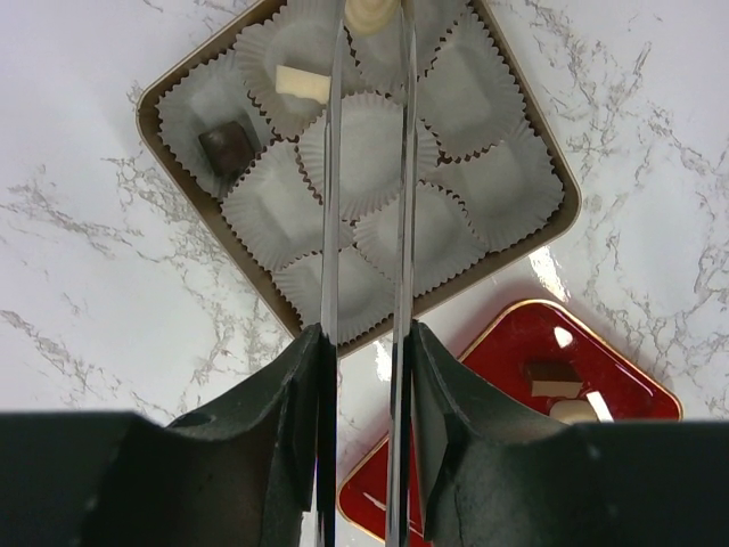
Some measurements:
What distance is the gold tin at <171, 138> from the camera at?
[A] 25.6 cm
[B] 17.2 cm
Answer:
A
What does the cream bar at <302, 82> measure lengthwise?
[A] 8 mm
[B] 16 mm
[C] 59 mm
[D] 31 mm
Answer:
D
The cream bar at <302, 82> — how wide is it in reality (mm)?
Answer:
15 mm
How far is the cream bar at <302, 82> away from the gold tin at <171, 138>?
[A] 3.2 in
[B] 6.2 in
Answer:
A
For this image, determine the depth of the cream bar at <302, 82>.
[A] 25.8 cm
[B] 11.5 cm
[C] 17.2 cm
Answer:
A
